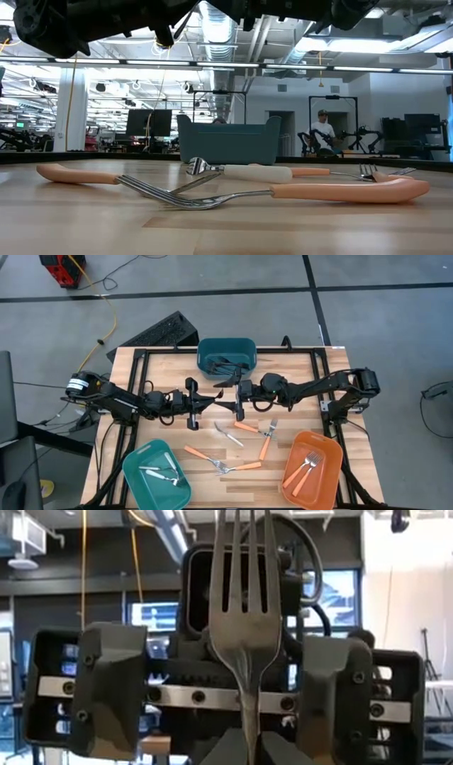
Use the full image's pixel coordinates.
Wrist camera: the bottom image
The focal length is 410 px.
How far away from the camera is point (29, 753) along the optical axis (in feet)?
14.603

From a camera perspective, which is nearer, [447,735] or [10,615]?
[447,735]

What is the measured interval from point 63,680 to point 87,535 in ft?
16.433

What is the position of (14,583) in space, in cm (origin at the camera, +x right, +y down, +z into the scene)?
(-245.3, -61.8, 469.7)

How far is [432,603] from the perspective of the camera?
4.311m

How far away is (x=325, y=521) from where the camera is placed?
4.866 metres

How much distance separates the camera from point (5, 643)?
15.129 ft

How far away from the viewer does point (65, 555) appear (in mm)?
4759

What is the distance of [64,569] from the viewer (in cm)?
474.0

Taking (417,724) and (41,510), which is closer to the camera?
(417,724)

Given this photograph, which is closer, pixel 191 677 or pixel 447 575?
pixel 191 677

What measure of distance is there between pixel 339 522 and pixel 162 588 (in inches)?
85.60

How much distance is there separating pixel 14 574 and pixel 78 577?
74.1cm

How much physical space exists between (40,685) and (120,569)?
4776mm

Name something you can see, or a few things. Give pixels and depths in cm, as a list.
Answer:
- metal fork [246,635]: 11.4 cm

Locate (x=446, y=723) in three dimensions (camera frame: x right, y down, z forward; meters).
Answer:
(2.040, 0.796, 3.743)

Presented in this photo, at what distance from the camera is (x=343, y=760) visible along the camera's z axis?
0.549ft

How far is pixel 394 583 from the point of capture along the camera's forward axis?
443.4cm
